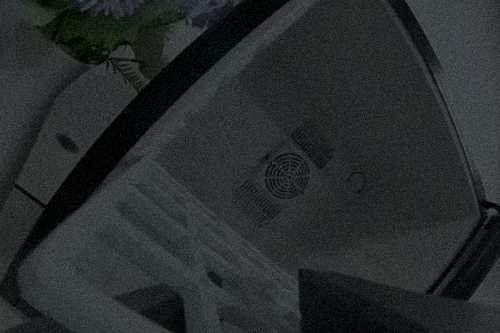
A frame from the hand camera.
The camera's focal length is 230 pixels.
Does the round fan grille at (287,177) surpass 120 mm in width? no
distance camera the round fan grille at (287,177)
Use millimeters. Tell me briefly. That's 387 mm.
